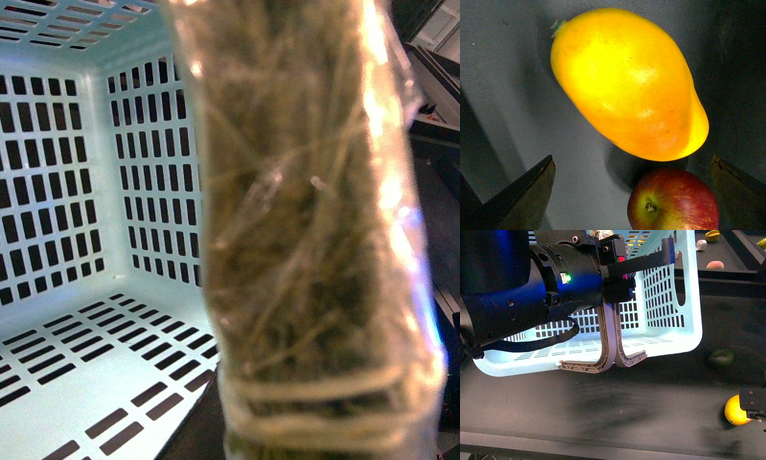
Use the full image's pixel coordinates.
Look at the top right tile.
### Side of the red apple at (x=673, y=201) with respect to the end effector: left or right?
Right.

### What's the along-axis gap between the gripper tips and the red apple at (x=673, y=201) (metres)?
0.010 metres.

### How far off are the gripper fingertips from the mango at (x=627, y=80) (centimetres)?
4.2 centimetres.

